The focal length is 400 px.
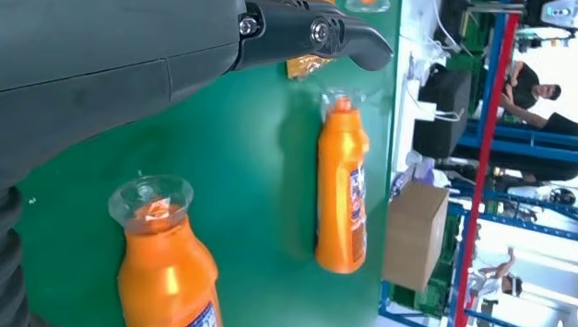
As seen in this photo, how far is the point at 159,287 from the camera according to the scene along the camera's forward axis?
31.2 centimetres

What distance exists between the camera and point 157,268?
0.312 m

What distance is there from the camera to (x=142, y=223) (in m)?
0.301

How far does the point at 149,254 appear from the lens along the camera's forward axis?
30.9 cm

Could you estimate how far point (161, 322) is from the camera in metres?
0.313
